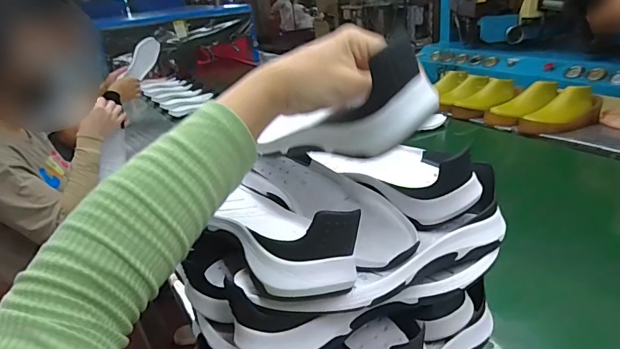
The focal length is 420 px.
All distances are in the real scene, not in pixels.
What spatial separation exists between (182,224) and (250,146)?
0.074 m

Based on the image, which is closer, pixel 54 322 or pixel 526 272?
pixel 54 322

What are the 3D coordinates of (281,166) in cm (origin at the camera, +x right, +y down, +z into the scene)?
(-3.4, -0.9, 49.8)

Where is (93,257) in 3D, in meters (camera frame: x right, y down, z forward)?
(-0.122, 0.047, 0.238)

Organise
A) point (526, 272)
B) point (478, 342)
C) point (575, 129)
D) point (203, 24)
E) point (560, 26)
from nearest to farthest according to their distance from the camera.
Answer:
point (478, 342) < point (526, 272) < point (575, 129) < point (560, 26) < point (203, 24)

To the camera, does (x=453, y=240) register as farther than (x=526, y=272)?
No

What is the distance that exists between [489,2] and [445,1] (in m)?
0.515

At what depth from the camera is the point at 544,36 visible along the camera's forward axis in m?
2.167

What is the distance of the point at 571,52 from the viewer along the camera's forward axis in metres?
2.036

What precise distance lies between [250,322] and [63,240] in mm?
141

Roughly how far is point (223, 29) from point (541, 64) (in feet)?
6.174

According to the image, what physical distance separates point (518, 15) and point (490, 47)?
0.907 ft

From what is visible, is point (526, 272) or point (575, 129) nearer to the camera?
point (526, 272)

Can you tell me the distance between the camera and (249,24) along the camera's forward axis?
2.794 m

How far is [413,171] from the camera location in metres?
0.453

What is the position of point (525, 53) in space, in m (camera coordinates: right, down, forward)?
(1.143, -0.640, 2.197)

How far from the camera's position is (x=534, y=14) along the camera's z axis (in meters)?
2.106

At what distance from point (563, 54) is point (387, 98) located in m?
2.212

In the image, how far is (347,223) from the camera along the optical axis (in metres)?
0.286

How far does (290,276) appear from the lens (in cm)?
28.6

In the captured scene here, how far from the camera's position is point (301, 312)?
311 millimetres

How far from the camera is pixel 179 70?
2.598m

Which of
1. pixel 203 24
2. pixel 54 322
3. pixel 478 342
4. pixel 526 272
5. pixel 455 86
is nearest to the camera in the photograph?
pixel 54 322
